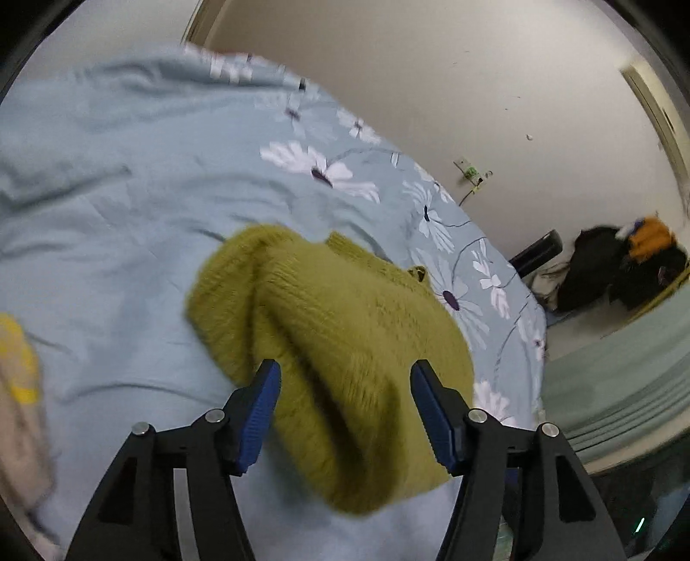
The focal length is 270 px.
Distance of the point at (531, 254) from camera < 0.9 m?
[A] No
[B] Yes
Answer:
A
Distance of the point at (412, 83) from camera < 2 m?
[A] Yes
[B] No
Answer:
A
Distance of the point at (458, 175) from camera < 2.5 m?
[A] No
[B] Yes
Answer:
B
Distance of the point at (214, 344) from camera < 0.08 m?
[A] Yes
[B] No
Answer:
B
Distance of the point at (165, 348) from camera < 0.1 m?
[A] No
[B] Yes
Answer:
A
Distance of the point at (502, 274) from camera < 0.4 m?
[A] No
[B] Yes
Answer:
A
